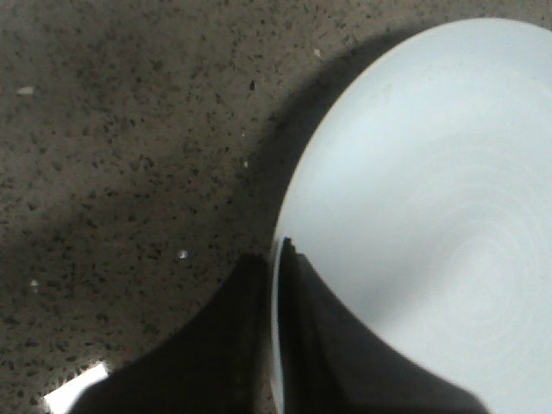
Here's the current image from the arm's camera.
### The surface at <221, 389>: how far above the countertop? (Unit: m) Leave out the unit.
0.09

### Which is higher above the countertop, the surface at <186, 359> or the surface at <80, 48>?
surface at <186, 359>

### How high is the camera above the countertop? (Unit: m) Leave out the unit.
0.15

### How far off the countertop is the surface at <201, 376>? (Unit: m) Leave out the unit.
0.09

